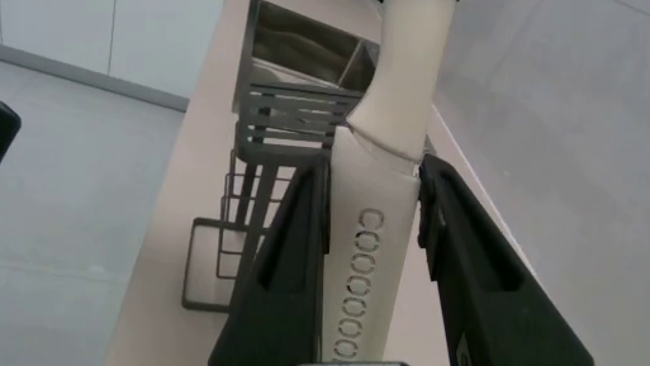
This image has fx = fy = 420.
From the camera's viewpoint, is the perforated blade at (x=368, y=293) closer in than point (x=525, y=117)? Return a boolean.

True

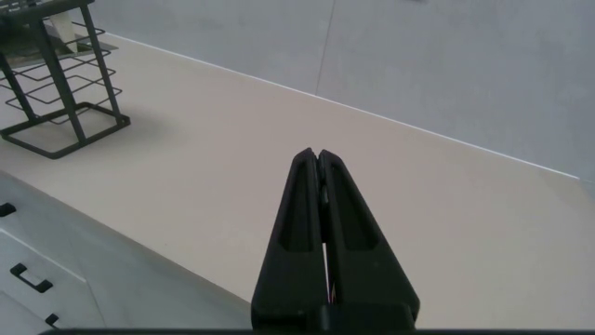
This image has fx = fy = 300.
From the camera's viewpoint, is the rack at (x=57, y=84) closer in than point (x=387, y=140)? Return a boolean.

True

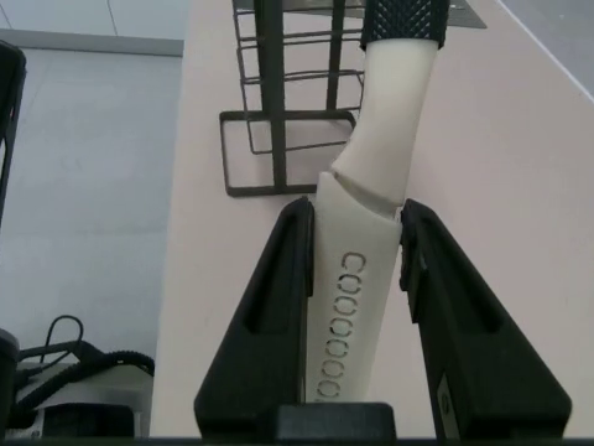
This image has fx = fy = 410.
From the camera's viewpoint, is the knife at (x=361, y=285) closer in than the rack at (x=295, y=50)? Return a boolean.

True

